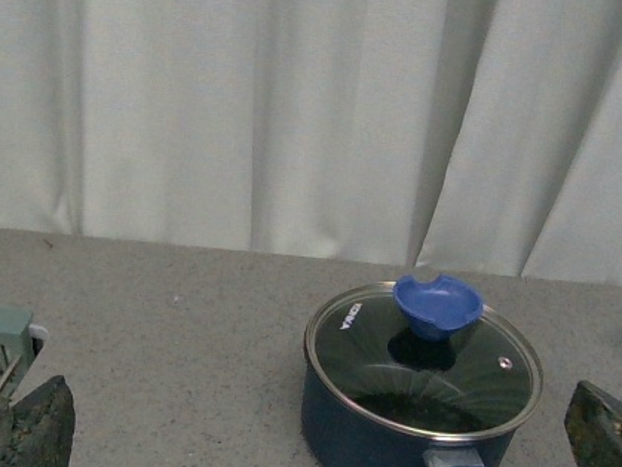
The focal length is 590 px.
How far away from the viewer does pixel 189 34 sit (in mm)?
592

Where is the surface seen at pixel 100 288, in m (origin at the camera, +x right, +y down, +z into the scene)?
(-0.225, 0.058, 0.613)

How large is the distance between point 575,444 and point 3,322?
0.565 meters

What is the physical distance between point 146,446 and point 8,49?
43.1cm

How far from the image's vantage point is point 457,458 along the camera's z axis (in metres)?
0.362

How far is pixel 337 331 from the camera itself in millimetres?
442

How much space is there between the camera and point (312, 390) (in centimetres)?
41.8

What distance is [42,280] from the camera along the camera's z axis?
61.7 cm

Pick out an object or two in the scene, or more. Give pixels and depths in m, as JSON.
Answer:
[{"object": "pot", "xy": [382, 436], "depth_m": 0.372}]

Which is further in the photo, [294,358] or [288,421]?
[294,358]

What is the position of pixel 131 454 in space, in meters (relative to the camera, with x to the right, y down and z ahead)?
(-0.135, 0.166, 0.423)

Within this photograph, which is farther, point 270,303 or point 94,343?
point 270,303

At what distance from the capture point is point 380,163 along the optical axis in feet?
2.130

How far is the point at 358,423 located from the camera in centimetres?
37.8

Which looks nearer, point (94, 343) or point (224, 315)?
point (94, 343)

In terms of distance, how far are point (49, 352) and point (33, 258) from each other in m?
0.174

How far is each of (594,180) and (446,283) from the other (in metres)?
0.308

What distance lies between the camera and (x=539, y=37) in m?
0.593
